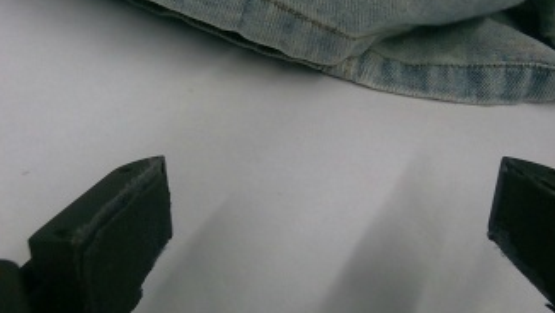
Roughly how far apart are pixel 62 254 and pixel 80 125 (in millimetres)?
87

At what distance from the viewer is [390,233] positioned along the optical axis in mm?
125

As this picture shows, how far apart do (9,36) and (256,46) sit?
0.10m

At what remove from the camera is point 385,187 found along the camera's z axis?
13.3 cm

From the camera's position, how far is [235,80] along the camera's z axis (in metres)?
0.15

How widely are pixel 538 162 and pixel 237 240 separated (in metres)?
0.13

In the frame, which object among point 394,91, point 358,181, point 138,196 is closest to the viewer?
point 138,196

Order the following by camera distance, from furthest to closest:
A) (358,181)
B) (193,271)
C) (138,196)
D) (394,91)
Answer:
(394,91)
(358,181)
(193,271)
(138,196)

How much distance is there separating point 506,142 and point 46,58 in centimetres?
18.7

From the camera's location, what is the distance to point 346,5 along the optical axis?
135 mm

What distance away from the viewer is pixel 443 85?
15.8 cm

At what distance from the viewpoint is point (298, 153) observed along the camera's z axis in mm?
136

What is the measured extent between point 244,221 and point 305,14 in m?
0.08

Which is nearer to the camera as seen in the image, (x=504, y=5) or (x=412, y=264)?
(x=412, y=264)

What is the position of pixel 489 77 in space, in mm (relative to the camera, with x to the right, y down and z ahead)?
(93, -35, 156)

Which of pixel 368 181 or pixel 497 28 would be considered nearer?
pixel 368 181

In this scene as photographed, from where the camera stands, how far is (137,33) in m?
0.16

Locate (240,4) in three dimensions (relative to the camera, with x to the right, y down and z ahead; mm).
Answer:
(-13, -56, 135)

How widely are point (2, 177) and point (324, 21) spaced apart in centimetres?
12.0

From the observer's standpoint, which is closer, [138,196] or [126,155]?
[138,196]

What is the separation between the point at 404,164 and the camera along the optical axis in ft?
0.46

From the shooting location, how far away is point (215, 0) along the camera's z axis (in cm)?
13.6

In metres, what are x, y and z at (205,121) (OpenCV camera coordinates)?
(-0.027, -0.013, 0.138)
